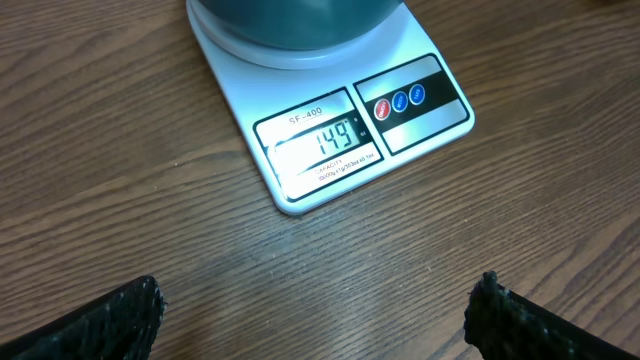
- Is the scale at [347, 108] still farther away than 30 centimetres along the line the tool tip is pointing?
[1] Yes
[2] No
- 2
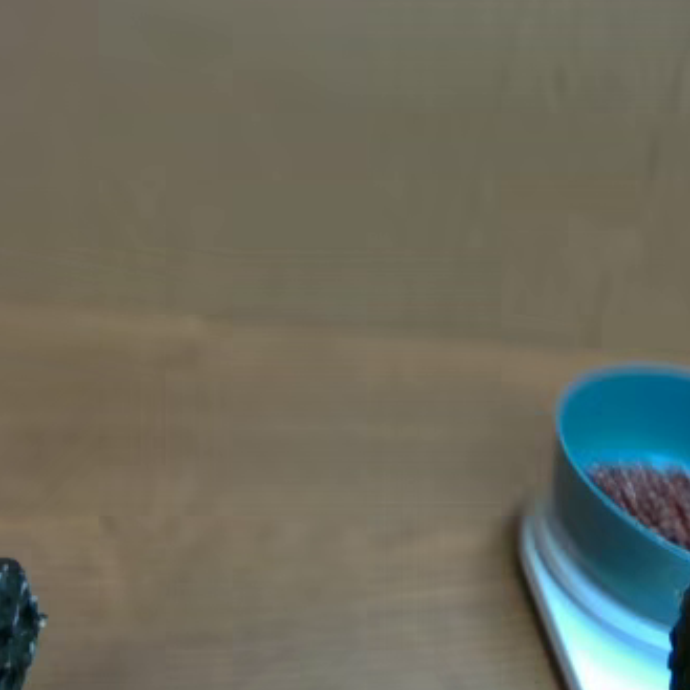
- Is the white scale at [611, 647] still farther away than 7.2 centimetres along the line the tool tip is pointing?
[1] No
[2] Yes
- 2
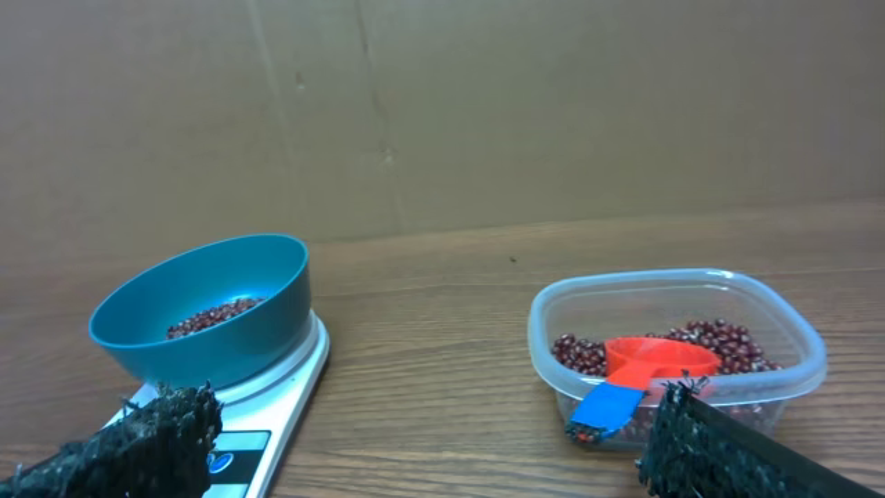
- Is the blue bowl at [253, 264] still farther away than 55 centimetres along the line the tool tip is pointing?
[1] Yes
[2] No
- 2
